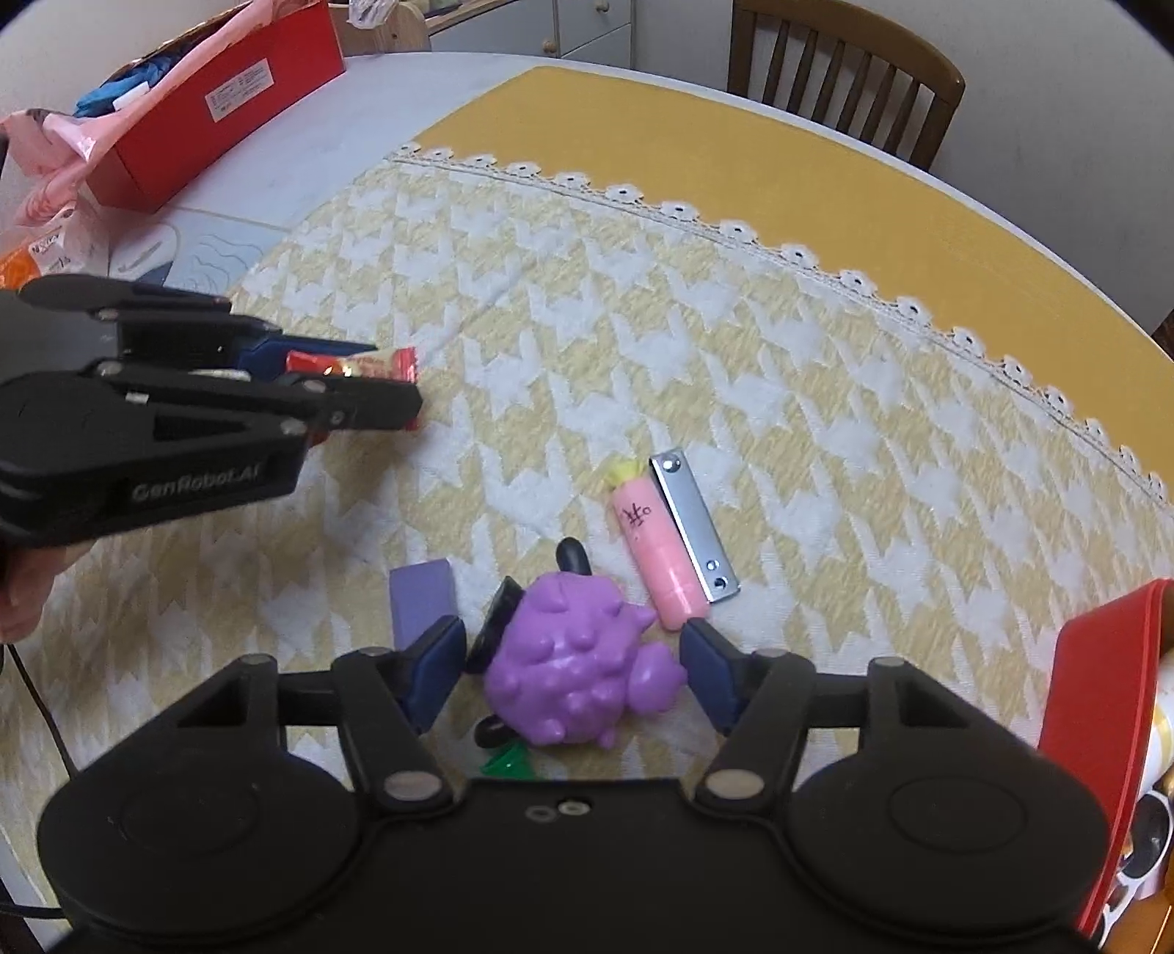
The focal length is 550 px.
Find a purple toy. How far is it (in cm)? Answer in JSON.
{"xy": [572, 660], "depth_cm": 12.7}
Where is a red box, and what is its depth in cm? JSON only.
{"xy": [177, 140], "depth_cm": 31.3}
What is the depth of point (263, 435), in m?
0.11
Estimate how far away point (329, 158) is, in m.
0.33
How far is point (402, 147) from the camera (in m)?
0.32
